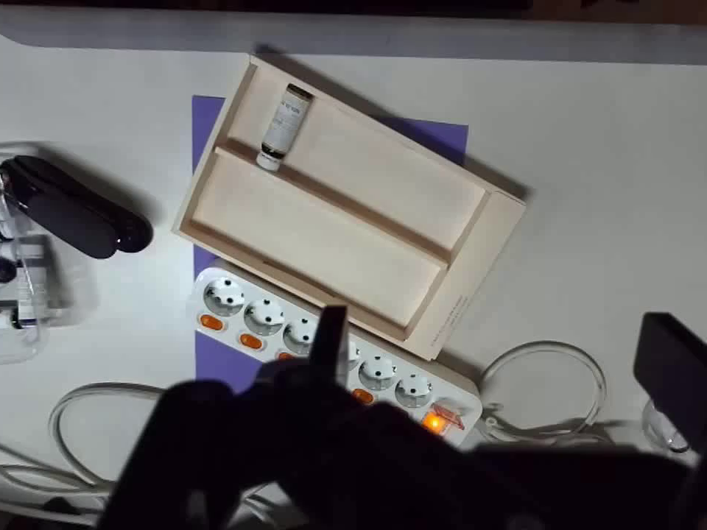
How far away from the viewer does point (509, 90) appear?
481 millimetres

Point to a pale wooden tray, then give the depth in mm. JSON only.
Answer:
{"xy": [469, 271], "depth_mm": 517}

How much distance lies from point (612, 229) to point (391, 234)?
218 mm

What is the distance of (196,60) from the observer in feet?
1.636

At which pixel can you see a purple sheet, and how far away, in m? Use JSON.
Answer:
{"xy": [230, 364], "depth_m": 0.594}

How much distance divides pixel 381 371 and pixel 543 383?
180 millimetres

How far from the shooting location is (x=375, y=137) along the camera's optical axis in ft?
1.641

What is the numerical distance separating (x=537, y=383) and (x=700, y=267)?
0.203 meters

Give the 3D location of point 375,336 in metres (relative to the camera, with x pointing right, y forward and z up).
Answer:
(0.023, 0.548, -0.073)

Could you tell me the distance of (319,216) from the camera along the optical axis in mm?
529

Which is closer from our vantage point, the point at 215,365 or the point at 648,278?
the point at 648,278

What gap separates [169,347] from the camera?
0.593 meters

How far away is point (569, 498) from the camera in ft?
0.269

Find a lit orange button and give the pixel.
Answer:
(434, 422)

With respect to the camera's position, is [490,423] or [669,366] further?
[490,423]

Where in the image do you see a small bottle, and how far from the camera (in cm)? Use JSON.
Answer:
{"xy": [283, 127], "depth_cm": 48.9}

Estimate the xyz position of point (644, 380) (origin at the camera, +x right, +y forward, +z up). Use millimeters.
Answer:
(85, 151, -34)

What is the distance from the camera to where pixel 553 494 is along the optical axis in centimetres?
8.1

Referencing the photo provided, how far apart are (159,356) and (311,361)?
0.515 meters

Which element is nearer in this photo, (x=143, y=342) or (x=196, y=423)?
(x=196, y=423)

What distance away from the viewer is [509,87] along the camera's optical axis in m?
0.480
